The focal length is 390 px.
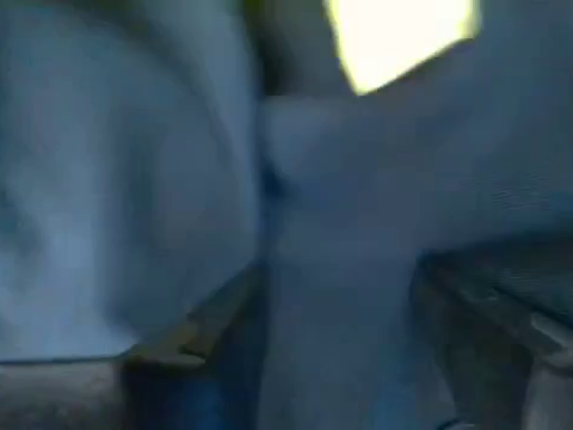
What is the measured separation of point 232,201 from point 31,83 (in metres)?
0.081

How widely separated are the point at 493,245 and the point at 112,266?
0.117 m

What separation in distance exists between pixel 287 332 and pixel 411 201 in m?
0.052

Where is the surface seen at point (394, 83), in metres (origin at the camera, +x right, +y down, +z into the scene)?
(0.029, -0.036, 0.102)

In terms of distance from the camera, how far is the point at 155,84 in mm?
125

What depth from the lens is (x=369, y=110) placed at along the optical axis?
0.105m

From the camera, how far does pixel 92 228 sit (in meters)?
0.133

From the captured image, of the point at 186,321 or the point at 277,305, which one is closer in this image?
the point at 186,321

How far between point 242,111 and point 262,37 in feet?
0.071

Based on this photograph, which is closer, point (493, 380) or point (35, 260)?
point (493, 380)

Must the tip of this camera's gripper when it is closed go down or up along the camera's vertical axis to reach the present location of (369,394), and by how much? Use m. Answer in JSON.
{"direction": "down", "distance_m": 0.034}

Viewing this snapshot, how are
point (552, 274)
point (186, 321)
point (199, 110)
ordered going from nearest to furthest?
point (186, 321) < point (552, 274) < point (199, 110)

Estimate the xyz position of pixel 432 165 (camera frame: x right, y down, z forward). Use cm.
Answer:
(4.0, -1.3, 10.3)

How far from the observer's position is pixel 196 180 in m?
0.122

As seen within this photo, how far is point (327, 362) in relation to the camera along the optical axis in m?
0.113

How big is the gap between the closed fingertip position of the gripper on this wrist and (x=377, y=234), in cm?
1.5

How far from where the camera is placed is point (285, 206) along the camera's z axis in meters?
0.113

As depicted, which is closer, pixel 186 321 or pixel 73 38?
pixel 186 321

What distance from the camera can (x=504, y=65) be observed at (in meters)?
0.093

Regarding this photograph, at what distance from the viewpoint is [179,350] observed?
0.196 ft

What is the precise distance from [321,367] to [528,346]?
0.065m

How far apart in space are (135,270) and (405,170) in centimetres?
9.1

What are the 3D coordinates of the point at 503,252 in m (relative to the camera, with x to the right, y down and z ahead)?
(0.058, 0.010, 0.099)

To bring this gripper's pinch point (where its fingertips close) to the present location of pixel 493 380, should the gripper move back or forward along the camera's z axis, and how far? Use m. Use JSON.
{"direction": "back", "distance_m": 0.037}

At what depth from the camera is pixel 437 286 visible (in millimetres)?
93

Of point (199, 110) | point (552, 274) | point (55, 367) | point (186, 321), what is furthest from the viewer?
point (199, 110)

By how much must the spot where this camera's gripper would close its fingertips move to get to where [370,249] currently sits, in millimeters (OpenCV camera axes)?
(5, -9, 2)
